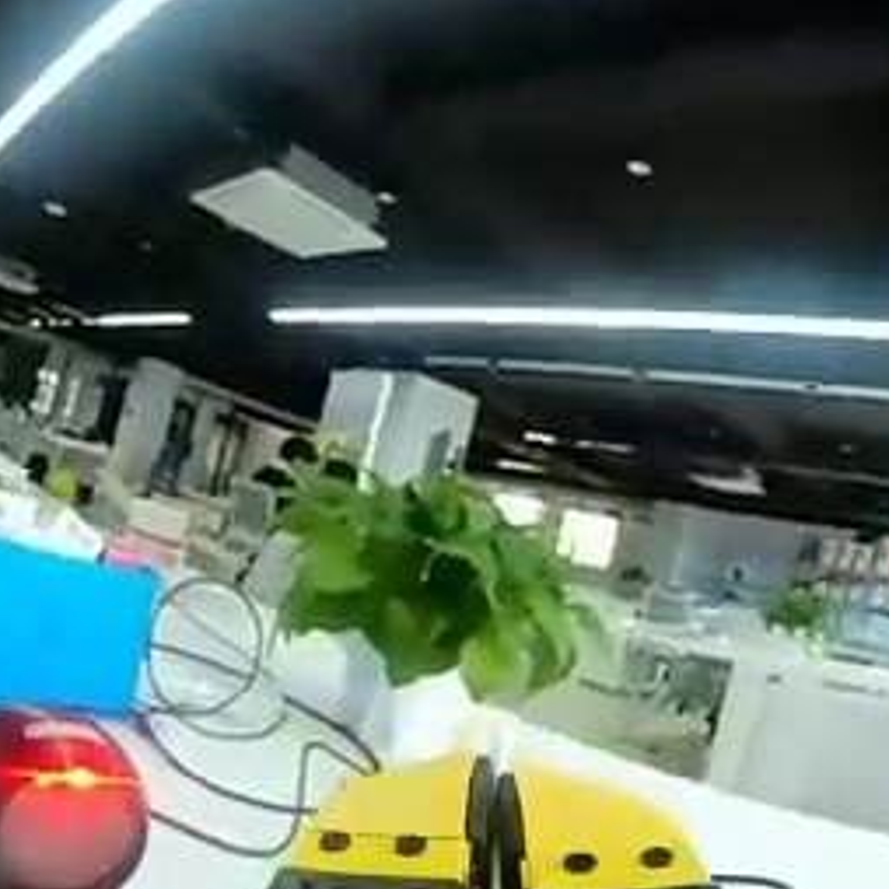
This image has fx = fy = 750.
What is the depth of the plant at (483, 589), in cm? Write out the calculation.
True size ≈ 31.6 cm
Edge pixels: (293, 554), (596, 610)
Size in the image = √((596 − 293)² + (610 − 554)²) = 308 px
Distance = focal length × true size / size in the image = 750 × 31.6 / 308 = 76.9 cm
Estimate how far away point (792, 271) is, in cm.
349.9
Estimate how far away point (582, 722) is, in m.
3.753
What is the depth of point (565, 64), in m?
2.601
